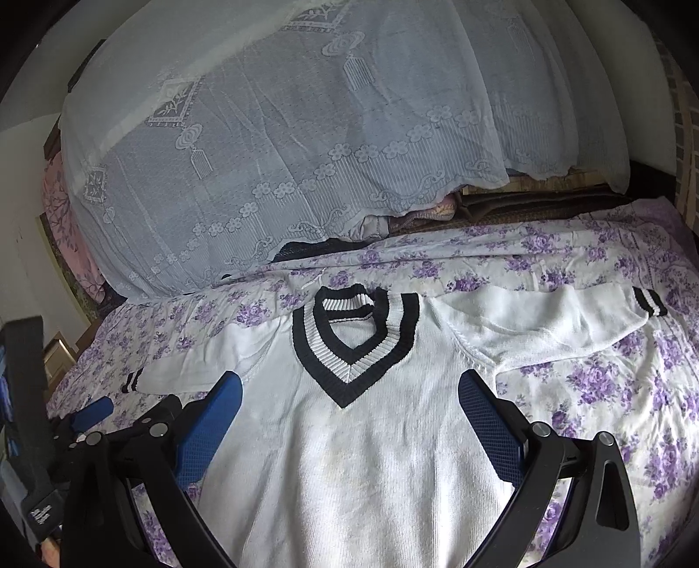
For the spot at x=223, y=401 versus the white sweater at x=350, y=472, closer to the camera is the spot at x=223, y=401.
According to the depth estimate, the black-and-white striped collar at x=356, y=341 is 15 inches from the camera.
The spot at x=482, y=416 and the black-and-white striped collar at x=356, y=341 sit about 12 inches from each other.
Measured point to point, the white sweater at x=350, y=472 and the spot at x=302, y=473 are 2 inches apart.
